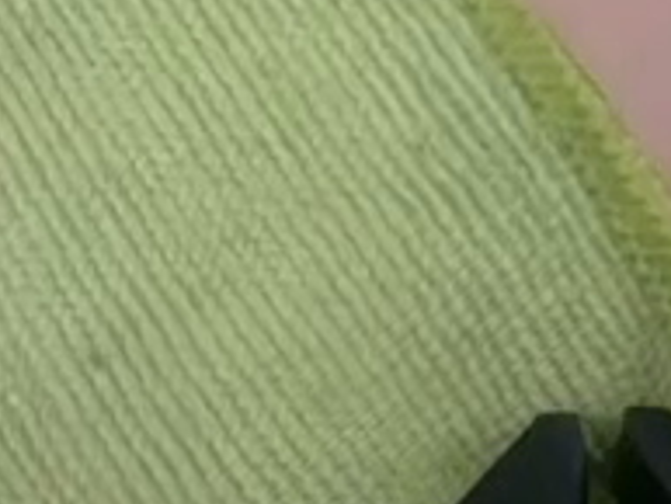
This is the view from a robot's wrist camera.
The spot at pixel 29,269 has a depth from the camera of 11.5 centimeters.
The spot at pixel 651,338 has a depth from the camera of 10.7 centimeters.
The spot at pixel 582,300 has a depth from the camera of 10.8 centimeters.
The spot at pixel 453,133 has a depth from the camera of 11.2 centimeters.
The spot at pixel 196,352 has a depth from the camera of 11.2 centimeters.
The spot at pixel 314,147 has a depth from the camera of 11.4 centimeters.
